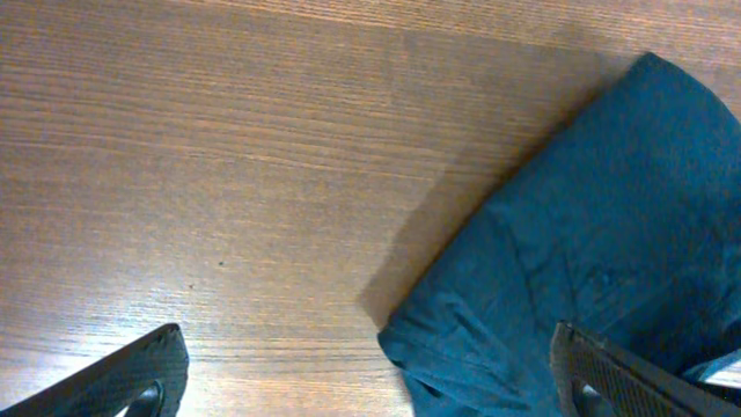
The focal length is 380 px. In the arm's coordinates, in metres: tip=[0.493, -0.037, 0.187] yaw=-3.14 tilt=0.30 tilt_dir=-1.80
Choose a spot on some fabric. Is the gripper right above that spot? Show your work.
Fabric: pixel (598, 247)
Where the gripper would land: (353, 212)
Gap right in the image: about 0.191 m
Gap up in the image: about -0.025 m
Image right, in the arm's axes = (cos(yaw), sin(yaw)) = (cos(-3.14), sin(-3.14)) = (-1.000, -0.002)
Image up, in the arm's axes = (-sin(yaw), cos(yaw)) = (0.002, -1.000)
Move = gap right * image right + gap up * image up = 0.191 * (-1.000, -0.002) + (-0.025) * (0.002, -1.000) = (-0.191, 0.025) m
Target = tip + move = (0.493, -0.037) + (-0.191, 0.025) = (0.302, -0.012) m
Distance to move = sqrt((-0.191)^2 + 0.025^2) = 0.193 m
Lined up (within 0.02 m)? 0.193 >= 0.02, so no
